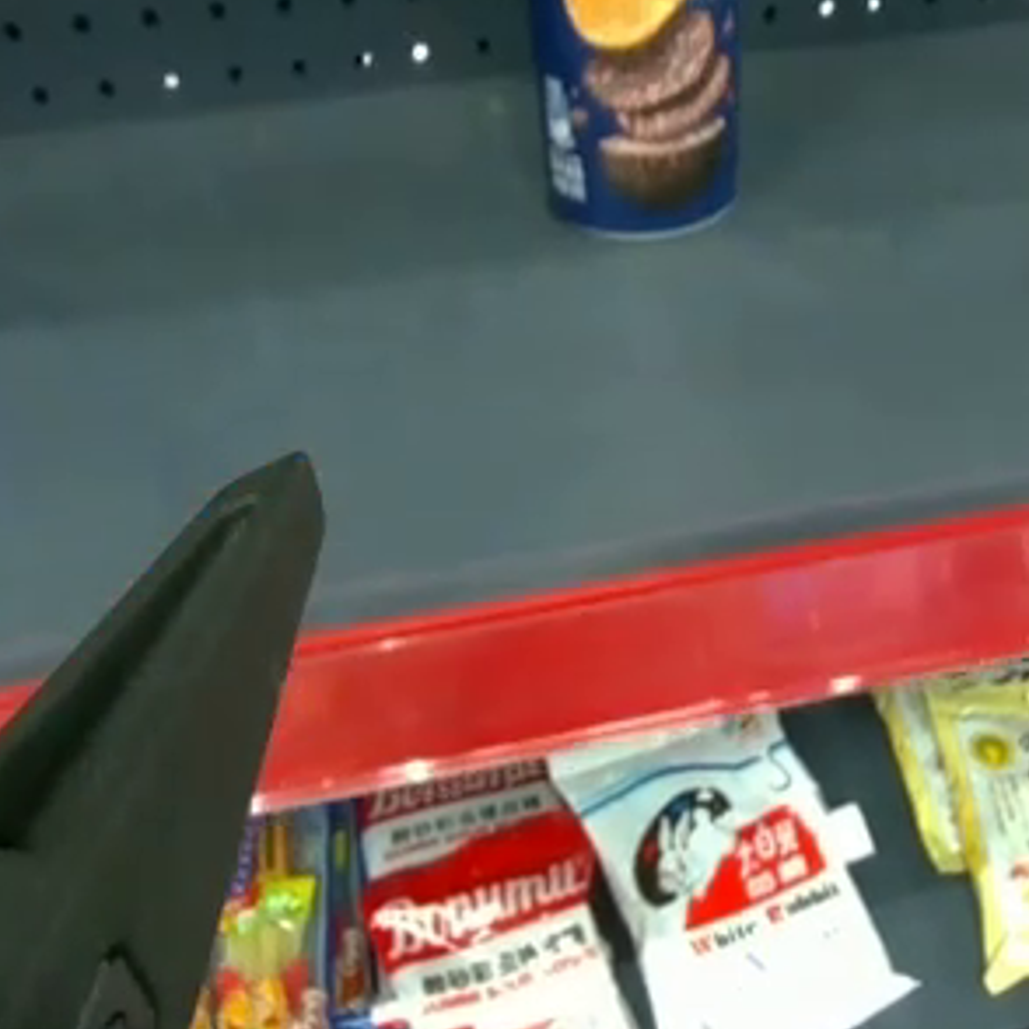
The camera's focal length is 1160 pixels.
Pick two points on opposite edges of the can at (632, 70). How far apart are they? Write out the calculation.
Real size ≈ 6.0 cm
Opposite edges: (540, 70), (736, 70)
Size in the image = 736 - 540 = 196 px
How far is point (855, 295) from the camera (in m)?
0.35
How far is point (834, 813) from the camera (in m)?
0.66
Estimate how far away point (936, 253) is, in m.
0.37
